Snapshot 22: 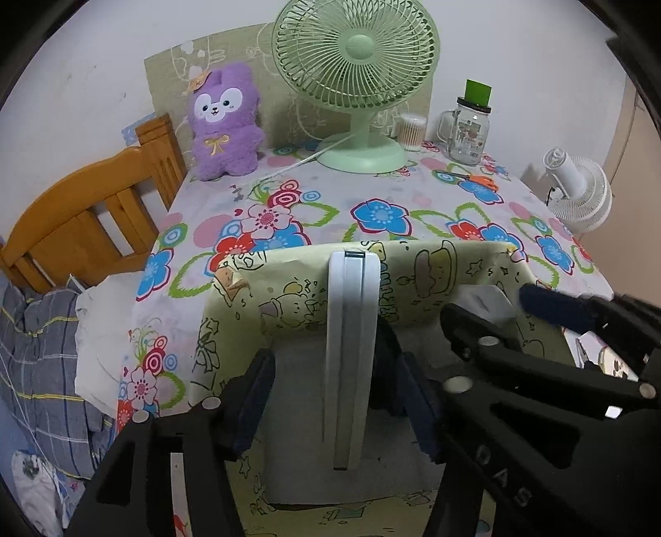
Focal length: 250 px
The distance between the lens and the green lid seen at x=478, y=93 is 313 mm.
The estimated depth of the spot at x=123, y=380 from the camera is 177 mm.
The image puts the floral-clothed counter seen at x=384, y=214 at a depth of 316 mm.
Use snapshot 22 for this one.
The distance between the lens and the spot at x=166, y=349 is 202 mm.
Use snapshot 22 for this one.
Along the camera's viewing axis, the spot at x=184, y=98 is 327 mm out.
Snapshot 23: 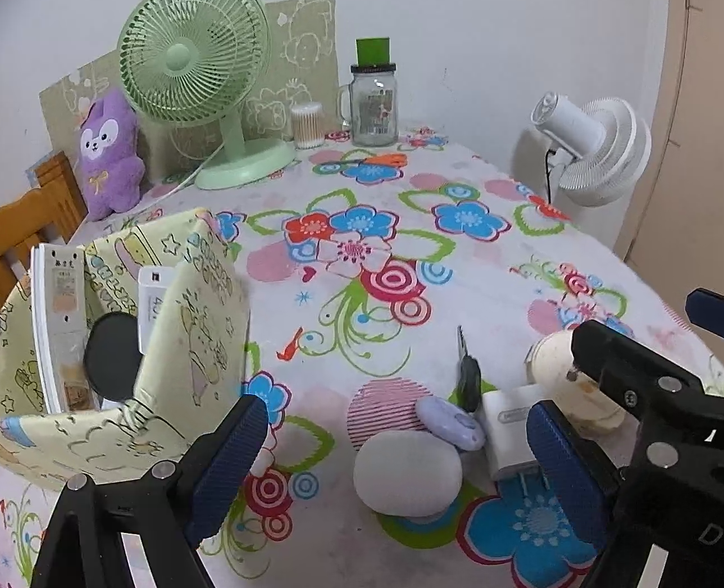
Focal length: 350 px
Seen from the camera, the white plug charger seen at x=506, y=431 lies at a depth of 155 mm.
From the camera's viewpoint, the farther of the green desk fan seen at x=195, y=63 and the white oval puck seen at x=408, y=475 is the green desk fan.
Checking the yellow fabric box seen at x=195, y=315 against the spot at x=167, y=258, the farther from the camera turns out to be the spot at x=167, y=258.
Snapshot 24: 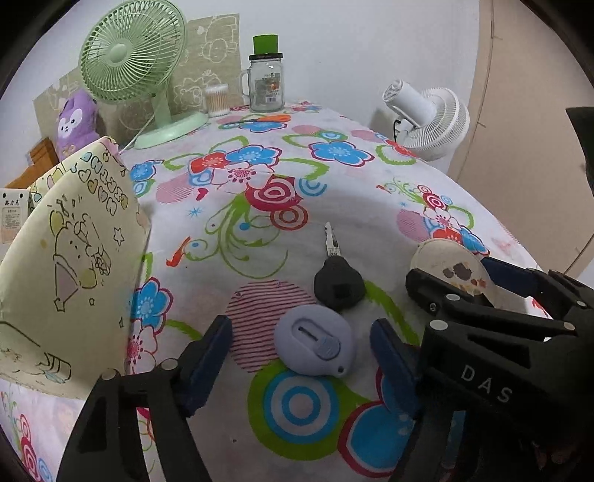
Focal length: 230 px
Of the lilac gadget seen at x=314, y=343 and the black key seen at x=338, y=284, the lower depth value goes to the lilac gadget.
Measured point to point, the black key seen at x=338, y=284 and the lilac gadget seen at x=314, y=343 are 42 mm apart.
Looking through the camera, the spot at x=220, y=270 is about 148 mm away.
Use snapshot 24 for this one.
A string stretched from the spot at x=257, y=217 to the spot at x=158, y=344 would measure 121 mm.
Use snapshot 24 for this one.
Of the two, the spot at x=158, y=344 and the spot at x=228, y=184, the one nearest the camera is the spot at x=158, y=344.
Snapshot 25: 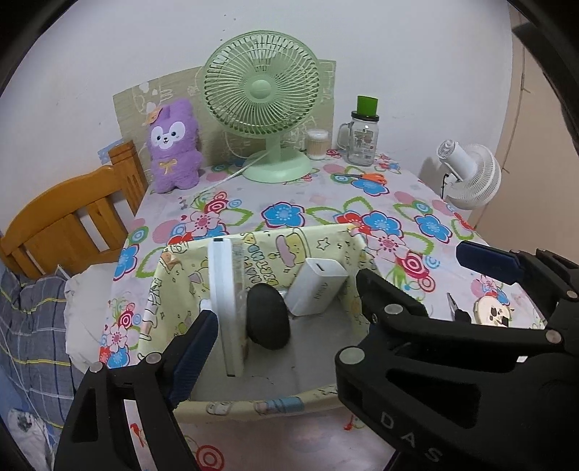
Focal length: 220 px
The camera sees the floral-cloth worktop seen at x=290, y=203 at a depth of 414 mm.
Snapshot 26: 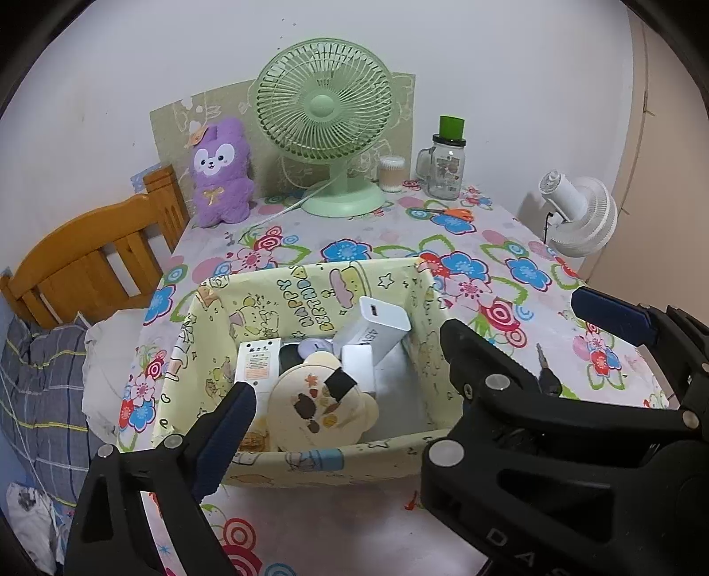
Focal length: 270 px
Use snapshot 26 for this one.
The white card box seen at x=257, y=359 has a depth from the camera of 239 mm.
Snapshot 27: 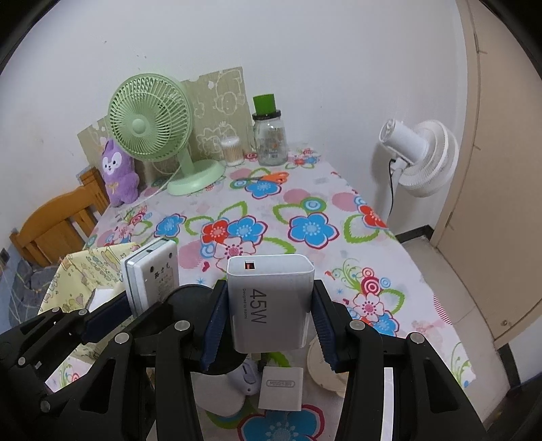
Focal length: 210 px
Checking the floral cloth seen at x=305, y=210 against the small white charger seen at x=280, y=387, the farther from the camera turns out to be the floral cloth.
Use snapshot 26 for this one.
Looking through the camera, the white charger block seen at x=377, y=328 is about 214 mm away.
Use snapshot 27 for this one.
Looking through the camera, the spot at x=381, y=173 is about 769 mm away.
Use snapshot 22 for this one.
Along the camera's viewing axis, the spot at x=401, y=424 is 161 mm out.
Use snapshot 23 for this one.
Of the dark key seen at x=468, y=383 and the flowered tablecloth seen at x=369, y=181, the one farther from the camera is the flowered tablecloth.
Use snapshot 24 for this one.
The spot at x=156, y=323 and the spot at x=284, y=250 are 100 mm apart.
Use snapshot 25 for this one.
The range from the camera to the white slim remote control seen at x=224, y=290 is 165 mm.
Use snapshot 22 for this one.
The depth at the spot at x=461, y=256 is 146 mm.
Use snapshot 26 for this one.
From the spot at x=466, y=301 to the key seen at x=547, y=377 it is 140 mm.
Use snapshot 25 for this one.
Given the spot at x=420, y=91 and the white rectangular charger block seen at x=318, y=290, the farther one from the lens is the spot at x=420, y=91.
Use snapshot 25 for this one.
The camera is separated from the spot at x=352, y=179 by 485 mm.
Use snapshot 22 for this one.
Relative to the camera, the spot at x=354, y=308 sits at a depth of 100 mm.
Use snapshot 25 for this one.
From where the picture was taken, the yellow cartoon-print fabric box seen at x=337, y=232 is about 217 mm away.
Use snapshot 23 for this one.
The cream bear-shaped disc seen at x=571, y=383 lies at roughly 185 mm from the camera.
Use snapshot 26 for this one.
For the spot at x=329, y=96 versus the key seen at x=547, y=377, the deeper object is the spot at x=329, y=96.
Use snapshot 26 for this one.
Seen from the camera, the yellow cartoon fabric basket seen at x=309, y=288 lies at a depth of 229 mm.
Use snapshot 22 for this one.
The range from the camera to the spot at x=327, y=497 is 129 mm.
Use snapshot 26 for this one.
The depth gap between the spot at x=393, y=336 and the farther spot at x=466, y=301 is 101 mm.
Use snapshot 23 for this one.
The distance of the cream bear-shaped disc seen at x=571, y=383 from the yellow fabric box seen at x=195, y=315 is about 222 mm.
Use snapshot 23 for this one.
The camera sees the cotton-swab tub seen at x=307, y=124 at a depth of 540 mm.
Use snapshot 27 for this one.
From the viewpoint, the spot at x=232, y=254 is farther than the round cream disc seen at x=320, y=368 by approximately 143 mm.
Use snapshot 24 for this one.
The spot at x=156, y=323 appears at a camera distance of 120 mm.
